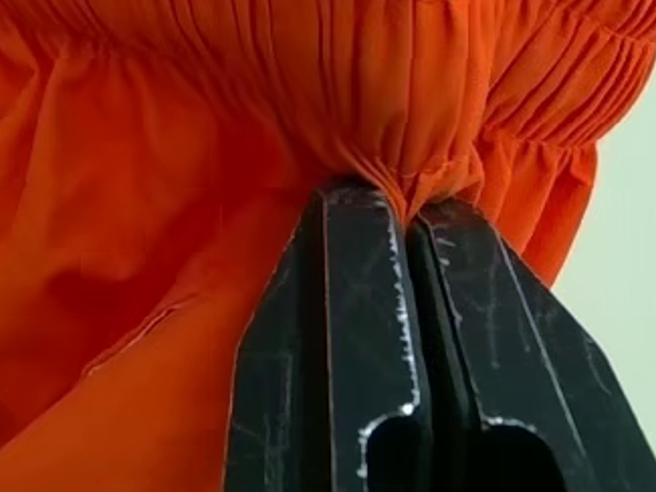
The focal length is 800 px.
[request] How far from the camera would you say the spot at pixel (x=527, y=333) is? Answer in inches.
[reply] 2.7 in.
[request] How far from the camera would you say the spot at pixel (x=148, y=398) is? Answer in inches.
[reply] 3.8 in.
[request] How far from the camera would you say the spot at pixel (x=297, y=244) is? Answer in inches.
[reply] 3.1 in.
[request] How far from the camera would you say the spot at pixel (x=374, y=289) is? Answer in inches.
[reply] 2.7 in.
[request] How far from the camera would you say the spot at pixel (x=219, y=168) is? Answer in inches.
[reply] 4.3 in.
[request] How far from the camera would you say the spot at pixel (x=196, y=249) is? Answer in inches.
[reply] 4.5 in.
